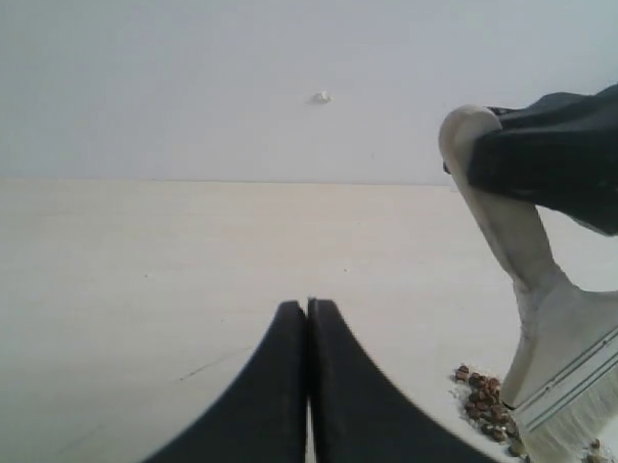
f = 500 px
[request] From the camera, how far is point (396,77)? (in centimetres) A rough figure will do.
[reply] I'd say 65 cm.
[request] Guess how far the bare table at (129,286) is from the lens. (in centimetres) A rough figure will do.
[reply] The camera is 47 cm from the bare table at (129,286).
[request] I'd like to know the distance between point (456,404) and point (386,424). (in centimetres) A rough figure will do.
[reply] The distance is about 35 cm.
